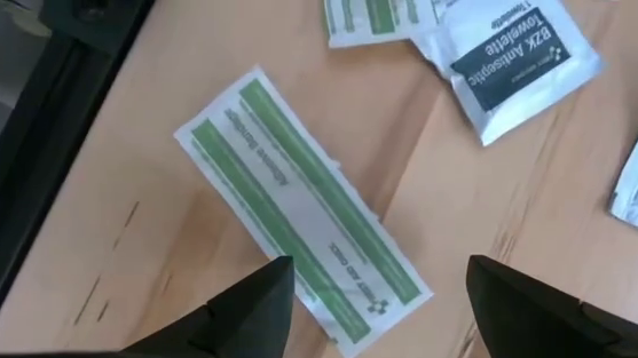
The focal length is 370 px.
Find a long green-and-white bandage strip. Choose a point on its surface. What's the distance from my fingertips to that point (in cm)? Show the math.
Where the fingertips would meet: pixel (386, 267), depth: about 10.9 cm
Long green-and-white bandage strip: pixel (301, 239), depth: about 11.4 cm
Forward = object depth - fingertip depth = 11.4 - 10.9 = 0.5 cm
Right of the fingertips: about -2.5 cm
Down from the fingertips: about -0.8 cm
Distance = sqrt(forward^2 + right^2 + down^2) = sqrt(0.5^2 + (-2.5)^2 + (-0.8)^2) = 2.7 cm
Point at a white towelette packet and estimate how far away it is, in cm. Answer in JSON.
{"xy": [522, 57], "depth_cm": 12.0}
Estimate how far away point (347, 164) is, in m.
0.116
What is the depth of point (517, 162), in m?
0.121
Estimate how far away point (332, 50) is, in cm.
11.7
